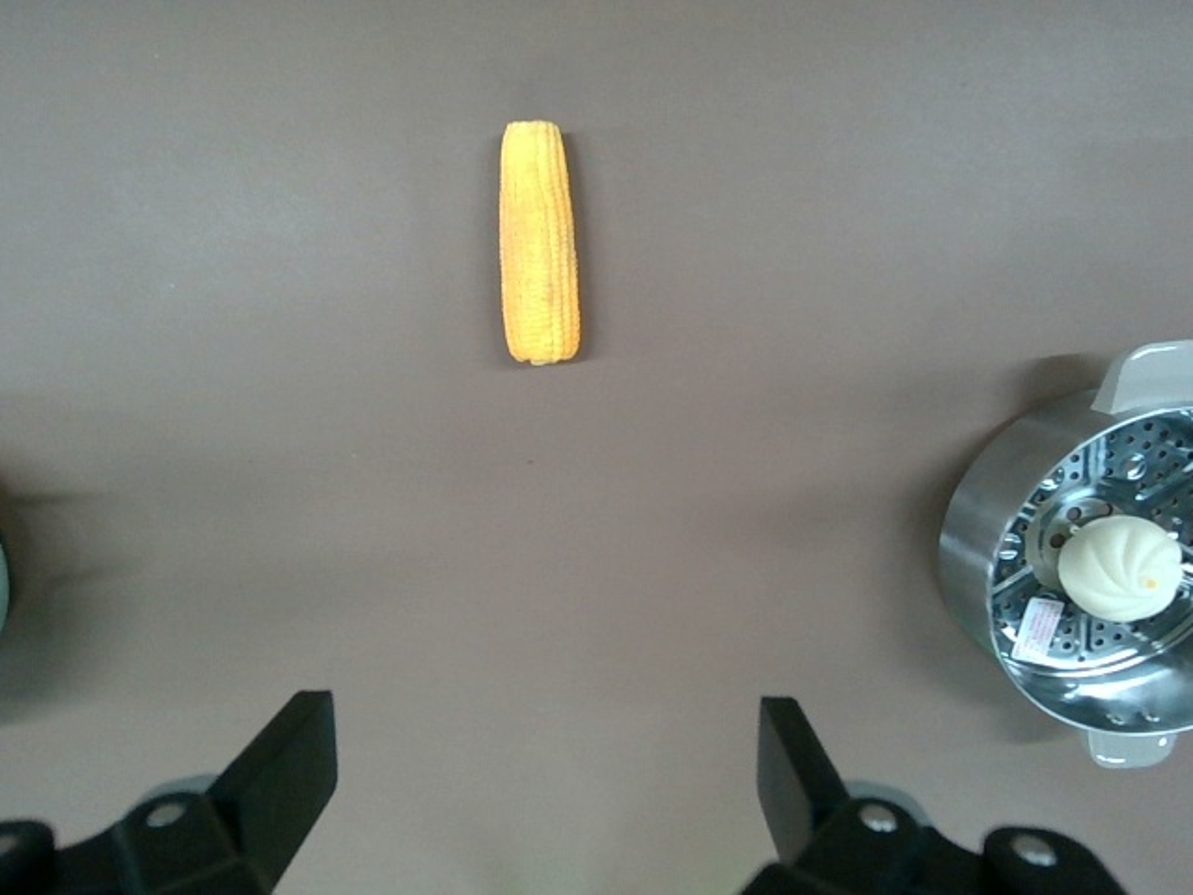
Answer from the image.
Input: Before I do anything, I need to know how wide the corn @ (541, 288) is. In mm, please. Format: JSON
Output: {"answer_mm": 47}
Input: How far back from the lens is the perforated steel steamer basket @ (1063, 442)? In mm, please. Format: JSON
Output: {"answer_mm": 466}
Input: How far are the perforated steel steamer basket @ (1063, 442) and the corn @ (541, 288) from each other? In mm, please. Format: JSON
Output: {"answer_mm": 354}
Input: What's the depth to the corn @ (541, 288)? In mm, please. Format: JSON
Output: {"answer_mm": 465}
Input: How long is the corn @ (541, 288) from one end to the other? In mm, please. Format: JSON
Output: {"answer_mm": 154}
